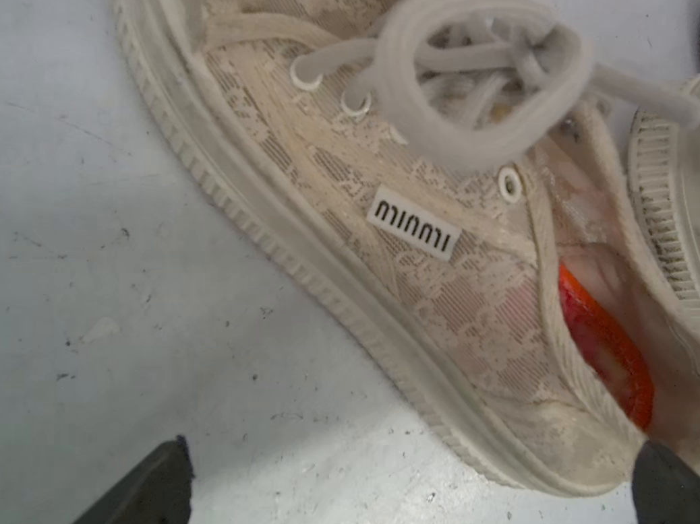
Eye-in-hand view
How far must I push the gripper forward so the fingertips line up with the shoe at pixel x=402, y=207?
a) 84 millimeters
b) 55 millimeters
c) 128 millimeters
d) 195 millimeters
b) 55 millimeters
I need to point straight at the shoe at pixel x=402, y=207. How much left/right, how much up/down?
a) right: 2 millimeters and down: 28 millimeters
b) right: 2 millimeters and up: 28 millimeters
b) right: 2 millimeters and up: 28 millimeters
